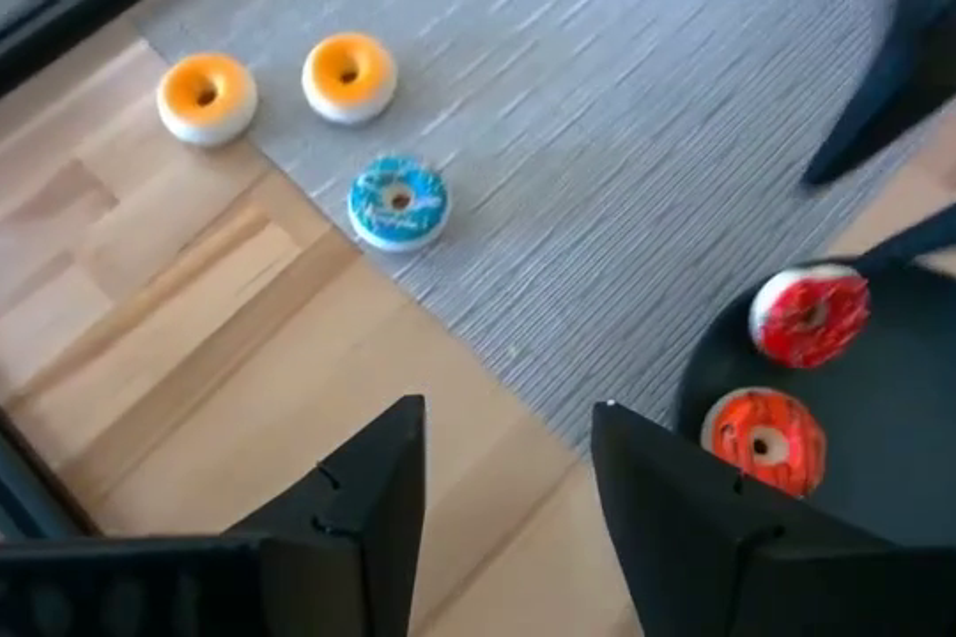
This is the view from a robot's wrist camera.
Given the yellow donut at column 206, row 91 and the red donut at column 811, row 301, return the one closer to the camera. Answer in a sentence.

Between the red donut at column 811, row 301 and the yellow donut at column 206, row 91, the nearer to the camera turns out to be the red donut.

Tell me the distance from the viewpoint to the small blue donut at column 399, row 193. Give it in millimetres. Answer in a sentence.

The small blue donut at column 399, row 193 is at a depth of 285 millimetres.

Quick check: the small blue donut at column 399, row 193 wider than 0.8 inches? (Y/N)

Y

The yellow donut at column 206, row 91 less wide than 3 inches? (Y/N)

Y

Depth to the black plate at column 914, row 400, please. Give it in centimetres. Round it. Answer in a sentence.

The distance from the camera to the black plate at column 914, row 400 is 29 centimetres.

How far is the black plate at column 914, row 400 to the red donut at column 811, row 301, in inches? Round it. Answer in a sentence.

The distance from the black plate at column 914, row 400 to the red donut at column 811, row 301 is 4 inches.

